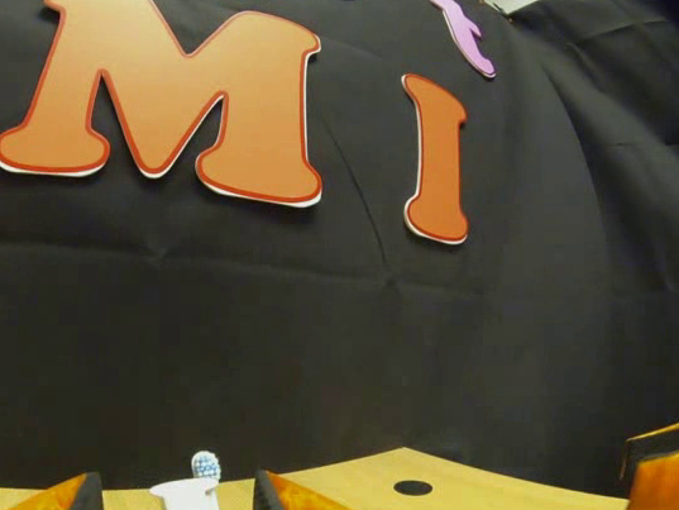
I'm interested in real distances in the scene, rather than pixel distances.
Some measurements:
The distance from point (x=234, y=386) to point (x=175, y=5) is 0.594 meters.
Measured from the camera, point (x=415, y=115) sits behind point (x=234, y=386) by 0.221 meters.
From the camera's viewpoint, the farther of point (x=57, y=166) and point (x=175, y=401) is point (x=175, y=401).
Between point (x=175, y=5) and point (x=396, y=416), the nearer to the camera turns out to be point (x=175, y=5).
